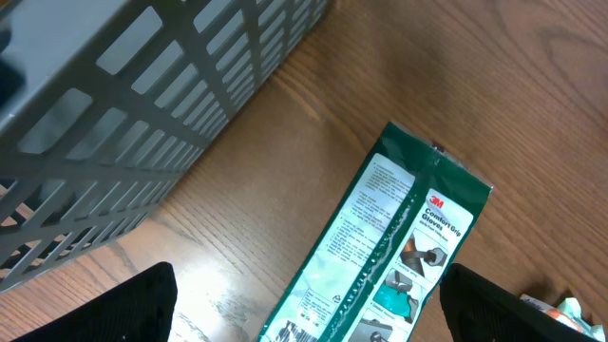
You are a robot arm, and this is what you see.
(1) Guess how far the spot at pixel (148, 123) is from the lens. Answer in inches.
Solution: 5.9 inches
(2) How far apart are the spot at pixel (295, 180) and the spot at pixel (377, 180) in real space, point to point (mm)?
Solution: 88 millimetres
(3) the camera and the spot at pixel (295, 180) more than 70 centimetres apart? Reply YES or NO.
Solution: NO
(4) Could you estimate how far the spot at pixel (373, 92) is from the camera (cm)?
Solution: 34.9 centimetres
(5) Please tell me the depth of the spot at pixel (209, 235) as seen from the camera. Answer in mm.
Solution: 325 millimetres
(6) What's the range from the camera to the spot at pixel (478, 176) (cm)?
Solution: 34.7 centimetres
